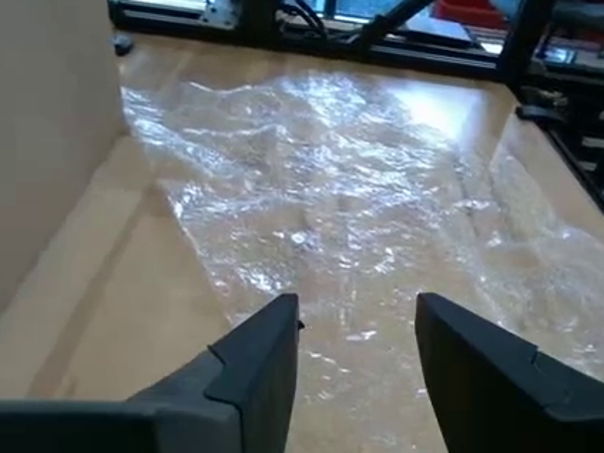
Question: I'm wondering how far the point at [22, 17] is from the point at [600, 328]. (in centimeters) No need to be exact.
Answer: 40 cm

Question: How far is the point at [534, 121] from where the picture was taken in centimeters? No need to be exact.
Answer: 59 cm

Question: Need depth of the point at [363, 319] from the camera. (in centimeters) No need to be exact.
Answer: 30 cm

